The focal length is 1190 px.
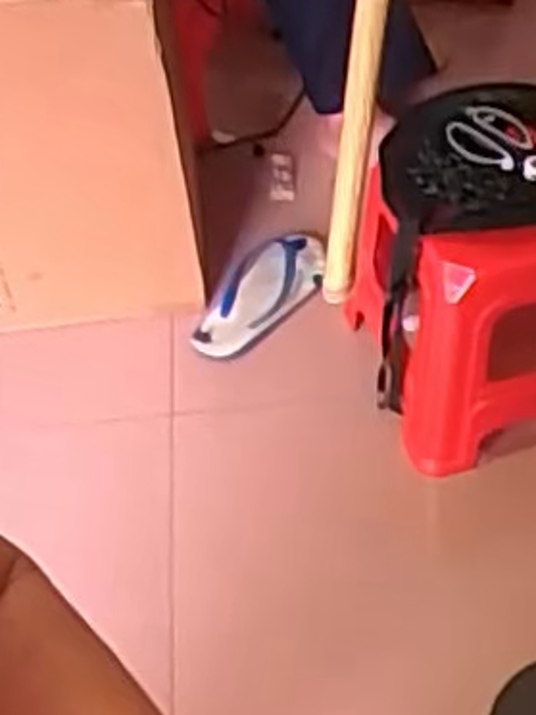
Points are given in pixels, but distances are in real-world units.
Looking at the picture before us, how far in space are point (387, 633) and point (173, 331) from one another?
1.548ft

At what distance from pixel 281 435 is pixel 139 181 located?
356 mm

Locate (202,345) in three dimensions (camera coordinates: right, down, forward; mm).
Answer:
(-83, -16, 1529)

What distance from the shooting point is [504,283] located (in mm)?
1194

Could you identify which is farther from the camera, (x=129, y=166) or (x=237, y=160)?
(x=237, y=160)

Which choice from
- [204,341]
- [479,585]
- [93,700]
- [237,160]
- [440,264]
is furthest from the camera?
[237,160]

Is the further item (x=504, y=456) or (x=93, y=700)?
(x=504, y=456)

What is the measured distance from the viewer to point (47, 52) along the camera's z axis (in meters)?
1.340

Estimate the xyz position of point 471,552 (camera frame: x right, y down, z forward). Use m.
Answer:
(0.234, 0.224, 1.346)

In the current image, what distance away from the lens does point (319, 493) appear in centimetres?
143.0

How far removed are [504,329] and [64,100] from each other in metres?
0.586

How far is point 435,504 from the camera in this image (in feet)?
4.500

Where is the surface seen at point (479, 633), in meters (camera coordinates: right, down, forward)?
(0.236, 0.308, 1.308)

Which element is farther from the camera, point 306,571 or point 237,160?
point 237,160

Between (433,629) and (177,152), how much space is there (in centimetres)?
64.1

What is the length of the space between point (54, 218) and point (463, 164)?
52.5cm

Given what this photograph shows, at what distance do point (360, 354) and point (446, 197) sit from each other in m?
0.291

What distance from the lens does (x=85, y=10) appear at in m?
1.295

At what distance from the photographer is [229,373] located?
4.962 ft

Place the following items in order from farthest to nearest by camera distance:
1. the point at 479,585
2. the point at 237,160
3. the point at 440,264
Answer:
the point at 237,160
the point at 479,585
the point at 440,264

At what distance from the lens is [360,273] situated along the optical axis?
60.47 inches

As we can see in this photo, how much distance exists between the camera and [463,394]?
129.3 centimetres

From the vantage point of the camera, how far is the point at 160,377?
1517 millimetres
